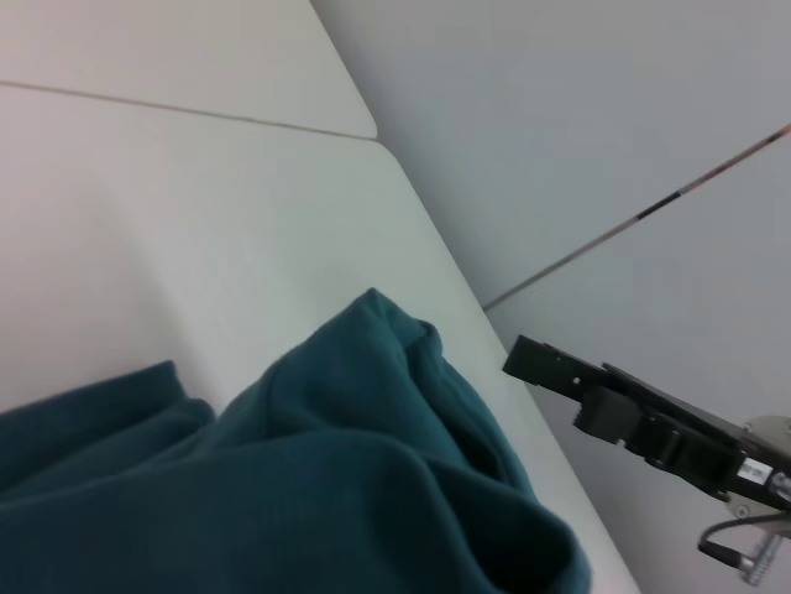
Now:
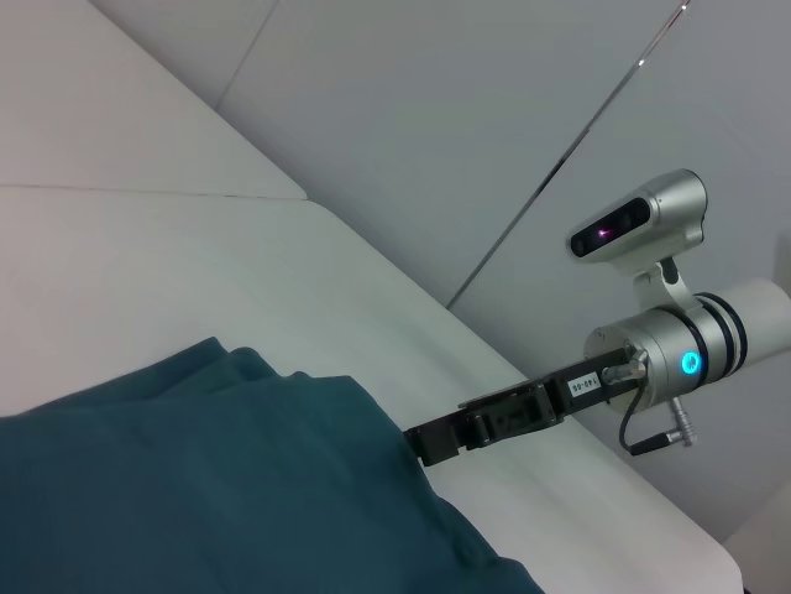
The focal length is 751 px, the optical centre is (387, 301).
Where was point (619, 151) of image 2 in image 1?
[749, 207]
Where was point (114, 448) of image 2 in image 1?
out of view
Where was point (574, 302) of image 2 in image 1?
[630, 354]
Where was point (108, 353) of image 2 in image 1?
[29, 366]
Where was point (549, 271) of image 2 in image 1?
[616, 310]
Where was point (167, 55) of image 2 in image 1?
out of view
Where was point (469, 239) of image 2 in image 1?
[539, 242]
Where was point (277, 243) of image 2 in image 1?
[316, 202]
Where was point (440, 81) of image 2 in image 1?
[571, 50]
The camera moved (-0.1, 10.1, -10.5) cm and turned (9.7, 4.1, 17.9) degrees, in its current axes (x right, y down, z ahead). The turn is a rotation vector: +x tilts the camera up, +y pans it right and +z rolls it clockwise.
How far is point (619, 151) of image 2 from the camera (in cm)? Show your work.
In image 1: (749, 207)
Lens distortion: small
Corrected for the turn = (749, 207) rotated by (-9.7, -4.1, -17.9) degrees = (655, 240)
Disparity in y = 240 - 151 = 89 px
Pixels from centre = 240 - 301 = -61 px
Depth = (focal length · move down - pixels from centre · move ahead) / disparity = (751 · 10.1 - (-61) · (-10.5)) / 89 = (7585.1 - 640.5) / 89 = 6944.6 / 89 = 78.0 cm
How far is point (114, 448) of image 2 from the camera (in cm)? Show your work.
In image 1: out of view, so can't triangulate
Depth ≈ 33.7 cm
